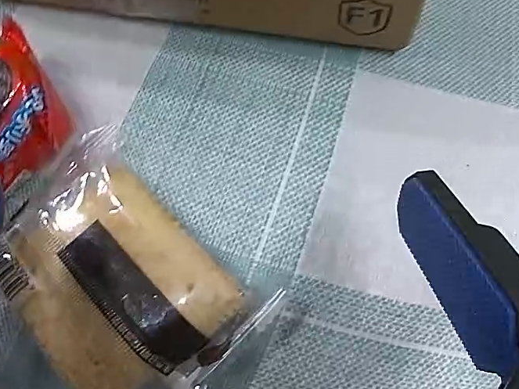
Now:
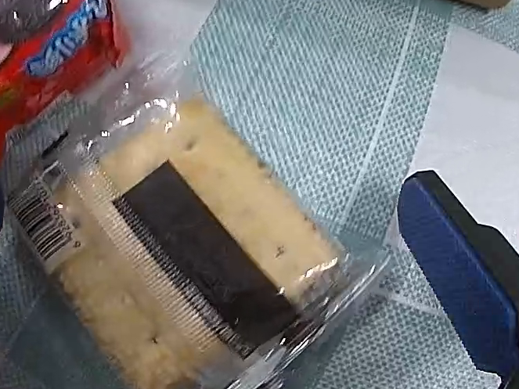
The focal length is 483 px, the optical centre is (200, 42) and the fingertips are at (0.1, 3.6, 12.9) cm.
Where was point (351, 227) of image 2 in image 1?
[264, 262]
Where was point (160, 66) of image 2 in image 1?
[96, 142]
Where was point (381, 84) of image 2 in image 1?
[288, 135]
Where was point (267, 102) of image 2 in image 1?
[187, 163]
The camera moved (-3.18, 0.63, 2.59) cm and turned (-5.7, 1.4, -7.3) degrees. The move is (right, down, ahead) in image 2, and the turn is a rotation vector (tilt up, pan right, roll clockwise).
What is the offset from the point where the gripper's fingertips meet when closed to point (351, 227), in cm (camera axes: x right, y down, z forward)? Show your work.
In image 1: (264, 262)
Lens distortion: too large to triangulate
Depth by eye ≈ 11.7 cm
Right of the camera ≈ 4.0 cm
Down from the camera ≈ 4.9 cm
Offset = (right, down, depth) - fingertips = (4.0, 4.9, 11.7) - (0.1, 3.6, 12.9) = (3.9, 1.3, -1.2) cm
Between the fingers? maybe
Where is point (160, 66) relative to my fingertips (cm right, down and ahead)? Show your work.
In image 1: (96, 142)
Lens distortion: small
With the camera's turn undone = (96, 142) rotated by (5.7, -1.4, 7.3) degrees = (76, 79)
Parallax in x = 76 - 160 = -84 px
Pixels from centre = 76 - 200 = -124 px
Depth = (focal length * move right - pixels from centre * move ahead) / parallax = (483 * (-3.18) - (-124) * 2.59) / (-84) = (-1535.94 - (-321.16)) / (-84) = -1214.78 / (-84) = 14.5 cm
Right of the camera = (x - centre x) * depth / focal length = (160 - 200) * 14.5 / 483 = -1.2 cm
Down from the camera = (y - centre y) * depth / focal length = (66 - 42) * 14.5 / 483 = 0.7 cm
Offset = (right, down, depth) - fingertips = (-1.2, 0.7, 14.5) - (0.1, 3.6, 12.9) = (-1.3, -2.9, 1.6) cm
Between the fingers? no
